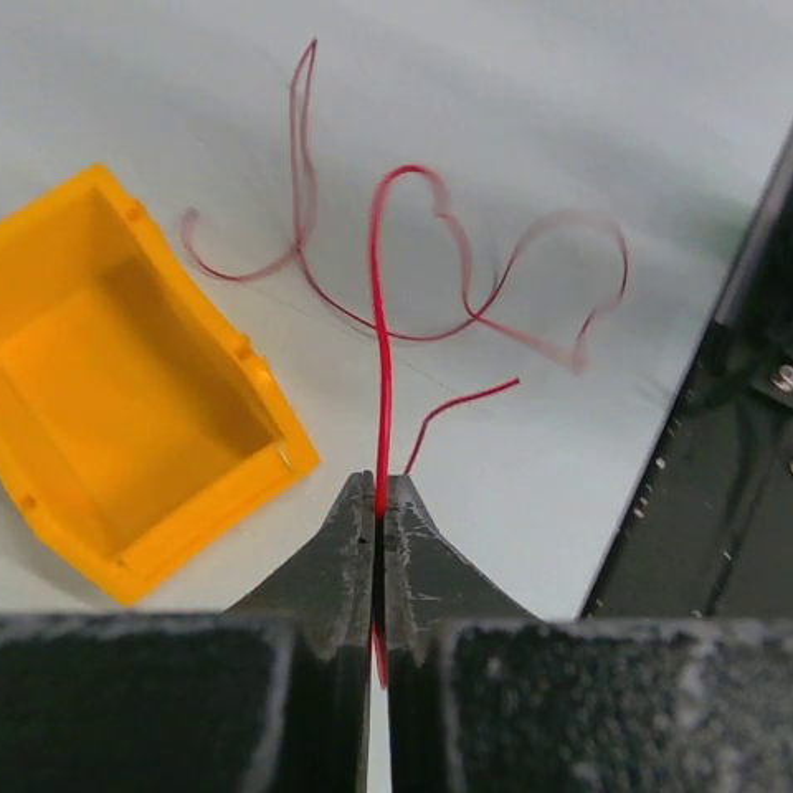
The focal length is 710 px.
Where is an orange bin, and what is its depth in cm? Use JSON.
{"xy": [108, 379], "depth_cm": 39.5}
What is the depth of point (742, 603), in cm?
39.1
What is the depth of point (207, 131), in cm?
44.1
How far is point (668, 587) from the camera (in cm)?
39.2
